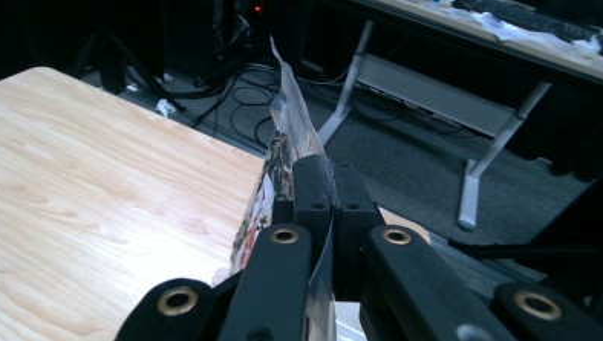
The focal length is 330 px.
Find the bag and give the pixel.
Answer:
(293, 132)

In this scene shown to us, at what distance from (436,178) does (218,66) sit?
3.998 ft

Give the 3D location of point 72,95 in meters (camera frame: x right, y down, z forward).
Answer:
(-0.415, -0.136, 0.587)

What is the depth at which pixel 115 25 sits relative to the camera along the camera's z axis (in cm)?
135.1

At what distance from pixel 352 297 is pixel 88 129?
59.1 centimetres

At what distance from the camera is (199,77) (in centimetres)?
170.0

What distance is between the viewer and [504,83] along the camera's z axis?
139.4 cm

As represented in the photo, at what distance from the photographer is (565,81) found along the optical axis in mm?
905

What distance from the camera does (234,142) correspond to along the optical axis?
147.3 cm

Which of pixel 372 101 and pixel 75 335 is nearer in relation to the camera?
pixel 75 335

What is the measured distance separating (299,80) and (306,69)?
0.364ft

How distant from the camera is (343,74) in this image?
188.8 centimetres

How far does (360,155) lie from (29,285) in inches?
53.72

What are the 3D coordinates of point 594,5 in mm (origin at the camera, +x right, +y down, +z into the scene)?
(938, -530, 1093)

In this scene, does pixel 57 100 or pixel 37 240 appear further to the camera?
pixel 57 100

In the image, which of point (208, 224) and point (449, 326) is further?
point (208, 224)

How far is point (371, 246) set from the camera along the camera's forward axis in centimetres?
7.2

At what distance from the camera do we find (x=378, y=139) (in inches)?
66.42
